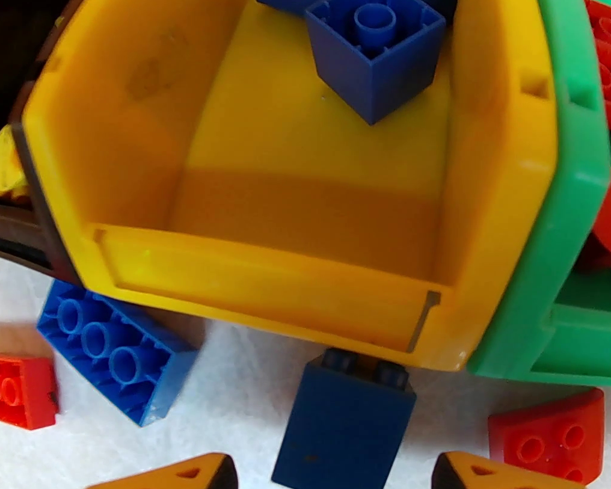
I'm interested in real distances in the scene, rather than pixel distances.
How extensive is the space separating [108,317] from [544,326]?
0.144 metres

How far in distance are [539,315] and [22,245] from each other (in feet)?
0.558

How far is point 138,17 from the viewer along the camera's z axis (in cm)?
10.3

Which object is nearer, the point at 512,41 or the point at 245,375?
the point at 512,41

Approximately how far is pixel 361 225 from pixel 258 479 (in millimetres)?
101

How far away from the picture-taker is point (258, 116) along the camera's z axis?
0.153 metres

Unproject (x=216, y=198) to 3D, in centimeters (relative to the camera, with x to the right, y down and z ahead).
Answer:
(-3.3, -1.7, 14.9)

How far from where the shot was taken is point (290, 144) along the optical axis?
0.149 m

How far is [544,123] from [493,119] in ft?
0.044

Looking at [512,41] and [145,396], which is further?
[145,396]

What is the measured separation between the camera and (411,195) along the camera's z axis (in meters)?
0.137

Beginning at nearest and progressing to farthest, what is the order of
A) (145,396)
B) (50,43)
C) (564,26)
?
(564,26)
(50,43)
(145,396)

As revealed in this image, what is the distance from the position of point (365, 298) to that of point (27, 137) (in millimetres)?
99

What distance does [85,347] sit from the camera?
0.421ft

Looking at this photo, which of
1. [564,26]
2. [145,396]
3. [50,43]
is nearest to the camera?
[564,26]

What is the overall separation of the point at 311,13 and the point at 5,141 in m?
0.150

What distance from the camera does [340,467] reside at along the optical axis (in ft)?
0.323

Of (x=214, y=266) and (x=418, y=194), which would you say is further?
(x=418, y=194)

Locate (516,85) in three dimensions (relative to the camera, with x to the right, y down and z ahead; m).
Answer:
(0.038, -0.029, 0.062)

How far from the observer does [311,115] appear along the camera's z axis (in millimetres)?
150

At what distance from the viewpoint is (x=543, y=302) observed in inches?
2.93

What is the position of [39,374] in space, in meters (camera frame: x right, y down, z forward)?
(-0.119, 0.056, 0.142)

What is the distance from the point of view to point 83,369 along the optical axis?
13.0 centimetres
